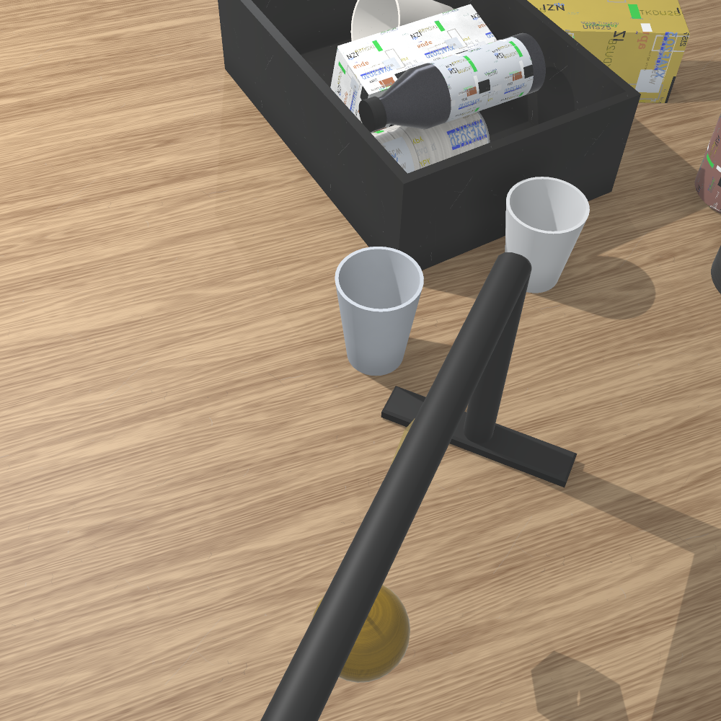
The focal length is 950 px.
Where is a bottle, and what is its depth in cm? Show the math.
Pixel: (458, 85)
Opposite edges: (361, 117), (543, 57)
Size in pixels = √((543 - 361)² + (117 - 57)²) = 192 px
True size ≈ 19.2 cm
Distance = focal length · true size / size in pixels = 950 · 19.2 / 192 = 95.0 cm
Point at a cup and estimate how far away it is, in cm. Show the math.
Pixel: (378, 288)
Opposite edges: (354, 368), (388, 247)
Size in pixels = √((388 - 354)² + (368 - 247)²) = 126 px
True size ≈ 11.0 cm
Distance = focal length · true size / size in pixels = 950 · 11.0 / 126 = 82.9 cm
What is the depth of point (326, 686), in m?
0.448
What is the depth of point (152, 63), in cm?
110.3
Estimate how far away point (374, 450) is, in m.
0.782
